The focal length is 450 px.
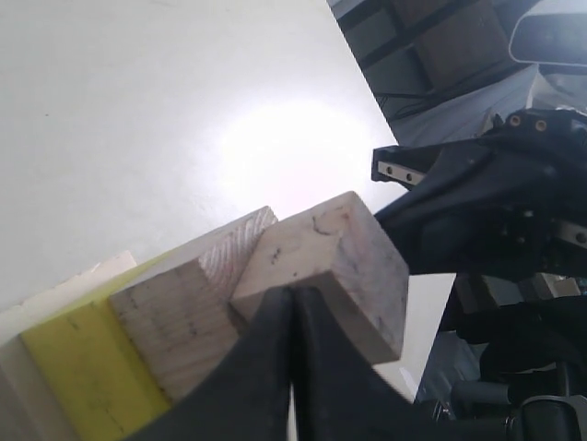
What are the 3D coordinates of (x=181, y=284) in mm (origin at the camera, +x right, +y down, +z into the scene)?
(-35, 20, 144)

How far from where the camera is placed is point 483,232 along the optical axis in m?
0.197

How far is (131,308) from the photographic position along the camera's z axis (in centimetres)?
15.9

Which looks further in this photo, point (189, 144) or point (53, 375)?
point (189, 144)

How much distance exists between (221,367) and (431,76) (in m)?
3.817

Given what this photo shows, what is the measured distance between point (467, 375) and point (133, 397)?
2.452 metres

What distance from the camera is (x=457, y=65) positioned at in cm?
342.2

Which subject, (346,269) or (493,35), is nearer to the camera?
(346,269)

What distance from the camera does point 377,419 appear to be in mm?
65

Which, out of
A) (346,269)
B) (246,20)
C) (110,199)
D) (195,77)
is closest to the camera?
(346,269)

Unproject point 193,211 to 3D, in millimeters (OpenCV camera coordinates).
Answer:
(-89, -8, 404)

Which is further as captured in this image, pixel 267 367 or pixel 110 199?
pixel 110 199

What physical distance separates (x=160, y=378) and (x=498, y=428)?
1.580ft

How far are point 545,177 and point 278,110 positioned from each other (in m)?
0.426

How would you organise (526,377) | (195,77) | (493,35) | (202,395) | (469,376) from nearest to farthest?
(202,395)
(195,77)
(526,377)
(469,376)
(493,35)

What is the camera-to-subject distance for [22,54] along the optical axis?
32.3 cm

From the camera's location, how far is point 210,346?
146 mm

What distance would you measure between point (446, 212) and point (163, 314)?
116 millimetres

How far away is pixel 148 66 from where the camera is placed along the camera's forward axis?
1.371 feet

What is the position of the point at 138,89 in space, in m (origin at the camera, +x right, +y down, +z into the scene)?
(-0.137, -0.117, 0.399)

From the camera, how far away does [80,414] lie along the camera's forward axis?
0.628 ft

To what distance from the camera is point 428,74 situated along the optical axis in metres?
3.550

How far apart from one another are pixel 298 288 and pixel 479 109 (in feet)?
7.715
